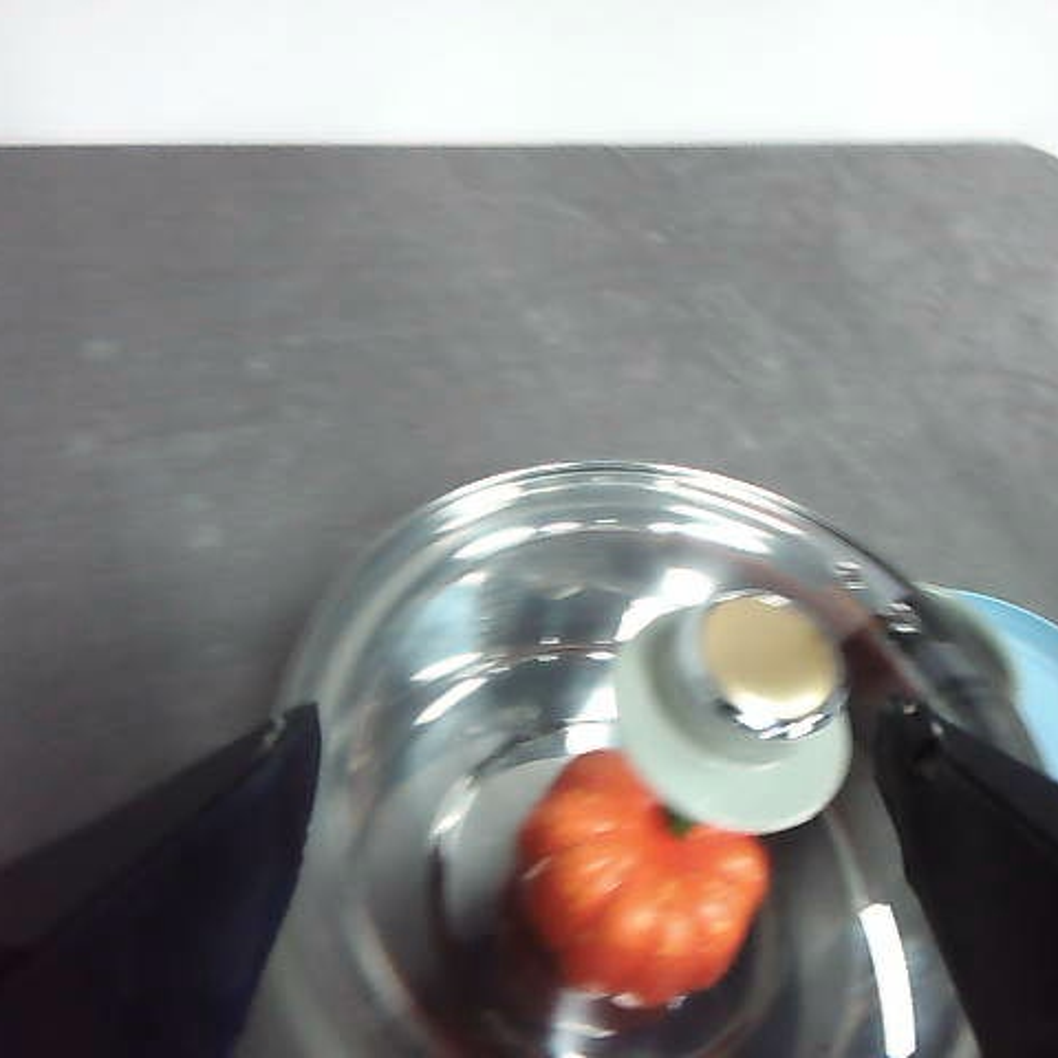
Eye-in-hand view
The pumpkin seen at (631, 893) and the green knob seen at (741, 706) are eighty-two millimetres apart.
From the image, the width of the pumpkin is estimated at seventy-six millimetres.
The depth of the green knob is two hundred fifty millimetres.
